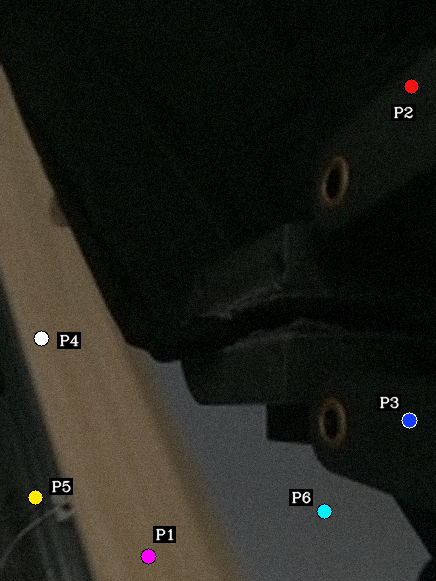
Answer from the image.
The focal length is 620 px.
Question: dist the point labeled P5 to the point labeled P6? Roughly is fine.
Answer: Roughly 1196 millimeters.

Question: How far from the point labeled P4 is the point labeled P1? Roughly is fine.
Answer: Roughly 178 millimeters.

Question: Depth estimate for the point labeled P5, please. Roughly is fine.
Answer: Roughly 1296 millimeters.

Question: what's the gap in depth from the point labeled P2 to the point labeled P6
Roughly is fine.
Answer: Roughly 186 millimeters.

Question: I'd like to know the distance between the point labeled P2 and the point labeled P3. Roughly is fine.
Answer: Roughly 32 millimeters.

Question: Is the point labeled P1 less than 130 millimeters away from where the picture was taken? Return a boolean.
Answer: False

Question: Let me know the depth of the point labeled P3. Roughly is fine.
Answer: Roughly 59 millimeters.

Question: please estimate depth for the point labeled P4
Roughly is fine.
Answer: Roughly 422 millimeters.

